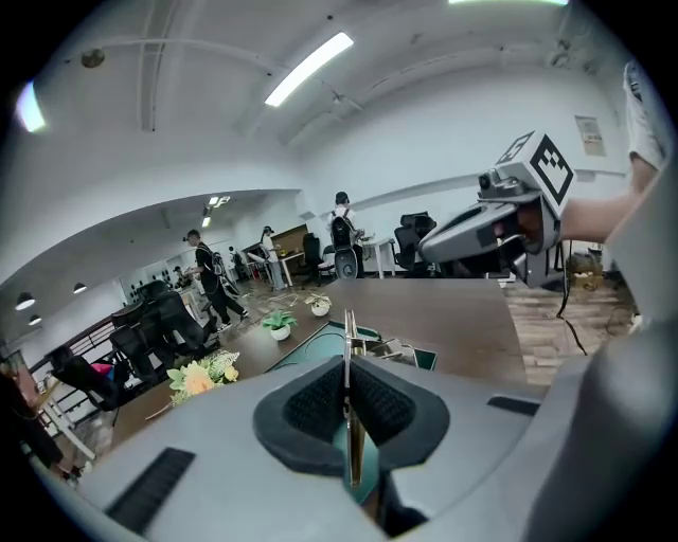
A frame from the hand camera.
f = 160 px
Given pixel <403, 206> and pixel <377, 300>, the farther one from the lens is pixel <403, 206>.
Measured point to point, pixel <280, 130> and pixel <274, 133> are 14 cm apart.
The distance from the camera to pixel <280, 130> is 239 cm.
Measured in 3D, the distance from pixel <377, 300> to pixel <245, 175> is 298 cm.
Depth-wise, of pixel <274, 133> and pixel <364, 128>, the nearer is pixel <364, 128>.
